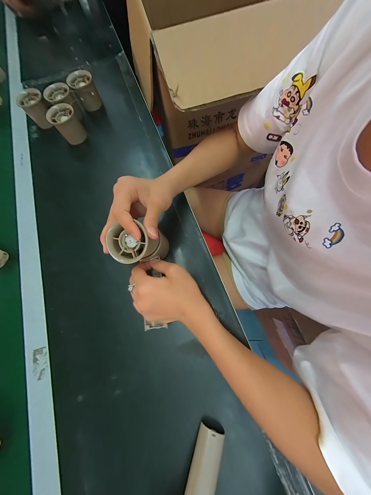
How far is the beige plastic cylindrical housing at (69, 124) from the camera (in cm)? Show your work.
Edge pixels: (51, 106), (84, 141)
True size ≈ 10.8 cm
Size in the image = √((84 − 51)² + (141 − 106)²) = 48 px
Focal length ≈ 160 px
Distance from the camera = focal length × true size / size in the image = 160 × 10.8 / 48 = 36.0 cm
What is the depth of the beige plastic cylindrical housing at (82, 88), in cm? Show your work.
Edge pixels: (72, 71), (99, 109)
True size ≈ 11.2 cm
Size in the image = √((99 − 72)² + (109 − 71)²) = 47 px
Distance from the camera = focal length × true size / size in the image = 160 × 11.2 / 47 = 38.1 cm
